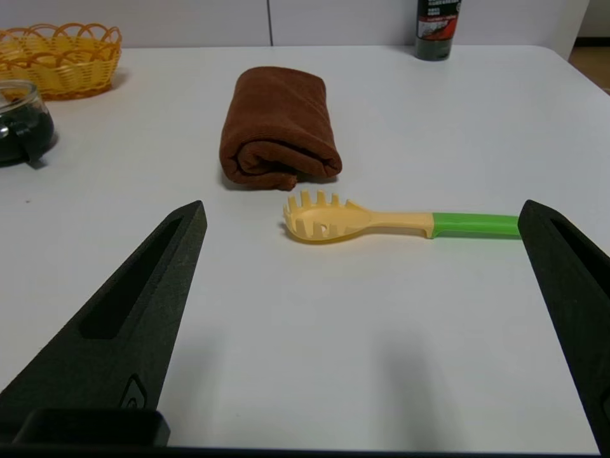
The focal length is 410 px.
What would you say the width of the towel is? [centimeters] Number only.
8.6
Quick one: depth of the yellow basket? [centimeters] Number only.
47.7
